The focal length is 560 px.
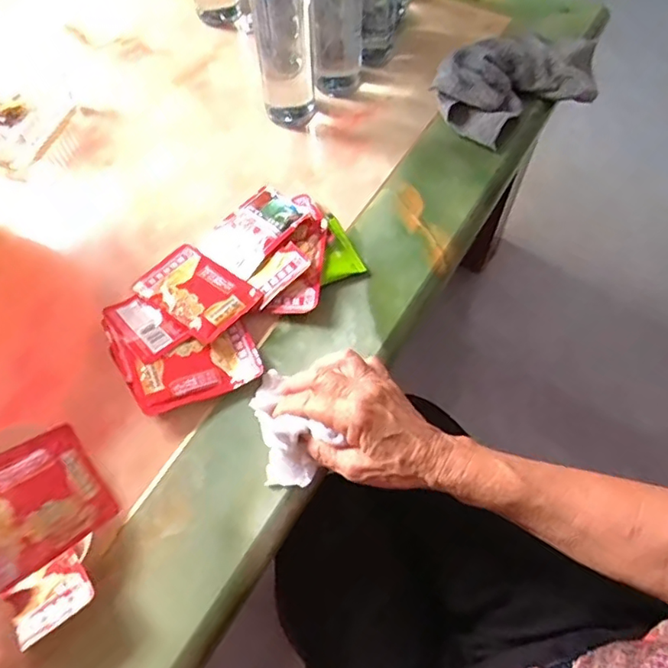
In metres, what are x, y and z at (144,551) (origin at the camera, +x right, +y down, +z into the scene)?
(-0.138, 0.158, 0.407)

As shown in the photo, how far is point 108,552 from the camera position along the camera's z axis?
403mm

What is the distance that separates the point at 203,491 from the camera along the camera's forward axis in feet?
1.393

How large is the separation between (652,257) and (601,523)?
1.196m

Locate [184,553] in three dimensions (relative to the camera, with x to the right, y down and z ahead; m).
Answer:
(-0.109, 0.160, 0.407)

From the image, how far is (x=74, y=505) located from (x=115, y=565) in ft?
0.262

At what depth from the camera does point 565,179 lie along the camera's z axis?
3.972ft

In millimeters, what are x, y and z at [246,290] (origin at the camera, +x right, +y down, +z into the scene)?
(-76, -38, 488)

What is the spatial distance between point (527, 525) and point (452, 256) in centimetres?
24.3

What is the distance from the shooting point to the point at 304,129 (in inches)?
23.58

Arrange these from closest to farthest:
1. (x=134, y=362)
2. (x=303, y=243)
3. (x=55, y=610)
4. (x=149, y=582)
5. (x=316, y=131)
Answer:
(x=55, y=610) → (x=149, y=582) → (x=134, y=362) → (x=303, y=243) → (x=316, y=131)

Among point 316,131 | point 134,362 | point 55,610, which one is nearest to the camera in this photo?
point 55,610

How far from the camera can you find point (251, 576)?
40.5cm

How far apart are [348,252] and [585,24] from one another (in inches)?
18.79

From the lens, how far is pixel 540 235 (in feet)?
4.495

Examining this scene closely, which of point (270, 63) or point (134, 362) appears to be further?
point (270, 63)

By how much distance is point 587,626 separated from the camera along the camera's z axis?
42.3 centimetres

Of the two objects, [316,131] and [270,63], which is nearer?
[270,63]

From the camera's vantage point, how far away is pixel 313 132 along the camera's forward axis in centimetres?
60.2

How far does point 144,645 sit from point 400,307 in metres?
0.319

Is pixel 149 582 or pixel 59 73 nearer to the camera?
pixel 149 582

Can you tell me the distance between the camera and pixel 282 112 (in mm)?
611

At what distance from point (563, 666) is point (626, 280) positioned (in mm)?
1208
